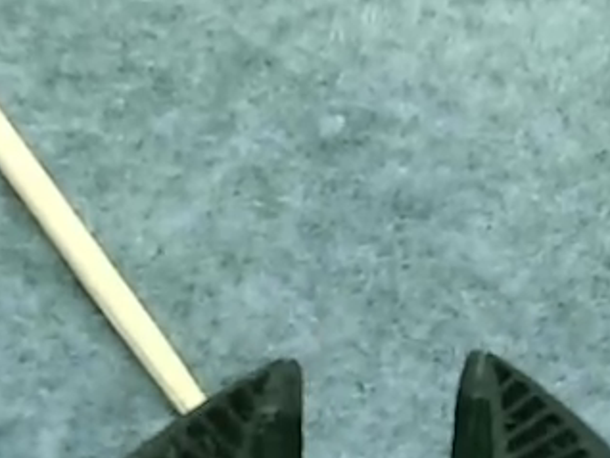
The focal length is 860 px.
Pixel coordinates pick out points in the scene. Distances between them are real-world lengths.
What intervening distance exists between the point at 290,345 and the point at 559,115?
6.7cm

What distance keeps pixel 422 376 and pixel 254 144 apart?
0.05 meters

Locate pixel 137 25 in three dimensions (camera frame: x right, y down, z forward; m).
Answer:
(-0.030, -0.037, 0.160)

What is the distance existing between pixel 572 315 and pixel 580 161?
0.03 m

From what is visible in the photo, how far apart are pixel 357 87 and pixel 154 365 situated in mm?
62

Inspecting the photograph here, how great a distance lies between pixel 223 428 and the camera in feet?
0.37

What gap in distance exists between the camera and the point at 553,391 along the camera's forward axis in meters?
0.15

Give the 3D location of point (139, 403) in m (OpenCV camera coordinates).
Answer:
(-0.028, 0.029, 0.149)

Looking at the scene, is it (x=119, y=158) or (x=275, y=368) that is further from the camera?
(x=119, y=158)

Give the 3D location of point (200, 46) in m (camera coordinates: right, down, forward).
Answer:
(-0.019, -0.033, 0.160)

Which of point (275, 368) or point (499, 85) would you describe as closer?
point (275, 368)

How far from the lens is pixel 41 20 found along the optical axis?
15.9cm

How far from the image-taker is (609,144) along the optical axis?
161 millimetres

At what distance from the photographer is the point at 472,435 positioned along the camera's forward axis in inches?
4.64

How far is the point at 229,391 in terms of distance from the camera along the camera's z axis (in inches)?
4.68

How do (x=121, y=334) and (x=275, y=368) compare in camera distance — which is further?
(x=121, y=334)

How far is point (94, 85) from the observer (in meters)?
0.16

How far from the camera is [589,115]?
0.16 m

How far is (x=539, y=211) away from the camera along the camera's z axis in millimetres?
158

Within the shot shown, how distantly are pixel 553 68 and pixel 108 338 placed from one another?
0.315 feet
